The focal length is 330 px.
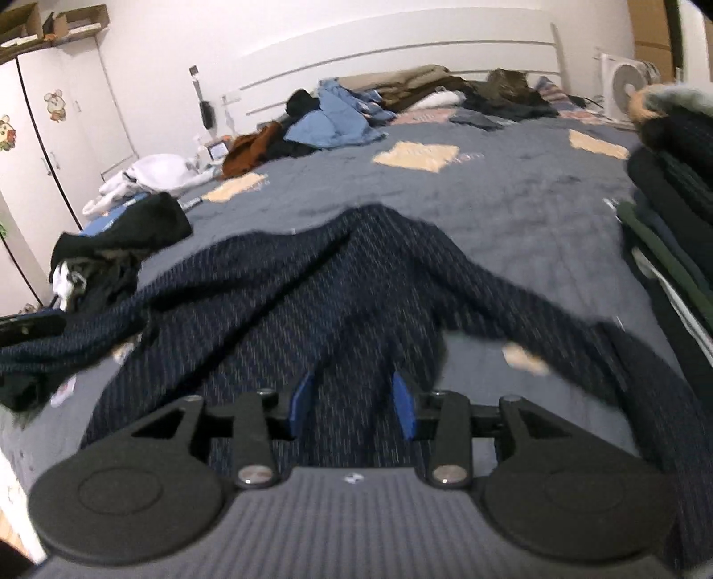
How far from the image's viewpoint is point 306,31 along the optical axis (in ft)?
4.368

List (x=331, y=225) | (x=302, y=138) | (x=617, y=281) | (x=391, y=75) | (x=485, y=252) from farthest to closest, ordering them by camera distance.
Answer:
(x=391, y=75) > (x=302, y=138) > (x=331, y=225) > (x=485, y=252) > (x=617, y=281)

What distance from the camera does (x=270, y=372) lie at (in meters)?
0.314

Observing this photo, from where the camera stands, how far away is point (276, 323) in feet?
1.202

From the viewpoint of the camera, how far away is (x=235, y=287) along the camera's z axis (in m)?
0.442

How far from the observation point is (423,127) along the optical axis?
1.006 meters

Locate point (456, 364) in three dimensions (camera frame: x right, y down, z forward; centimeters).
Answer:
(9.8, 6.2, 29.8)

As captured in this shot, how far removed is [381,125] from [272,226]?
0.763 metres

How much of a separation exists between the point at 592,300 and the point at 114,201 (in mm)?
1441

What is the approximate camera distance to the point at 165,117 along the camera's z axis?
182.9 cm

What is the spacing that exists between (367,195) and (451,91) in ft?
3.319

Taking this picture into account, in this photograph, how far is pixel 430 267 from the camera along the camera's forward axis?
36.2 centimetres

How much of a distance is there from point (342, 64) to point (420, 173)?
3.918ft

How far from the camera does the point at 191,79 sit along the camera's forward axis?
162.1 centimetres

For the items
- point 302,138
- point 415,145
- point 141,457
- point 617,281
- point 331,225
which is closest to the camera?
point 141,457

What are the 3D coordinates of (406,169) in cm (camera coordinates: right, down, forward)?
(12.5, -29.9, 72.0)

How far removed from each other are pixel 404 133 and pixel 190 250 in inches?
29.80

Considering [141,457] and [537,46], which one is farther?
[537,46]

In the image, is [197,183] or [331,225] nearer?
[331,225]

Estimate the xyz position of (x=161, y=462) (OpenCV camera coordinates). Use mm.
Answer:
(-37, 32, 51)

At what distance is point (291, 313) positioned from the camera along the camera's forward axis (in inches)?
14.77

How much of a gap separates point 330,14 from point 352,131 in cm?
96.5

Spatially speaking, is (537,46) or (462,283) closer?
(462,283)
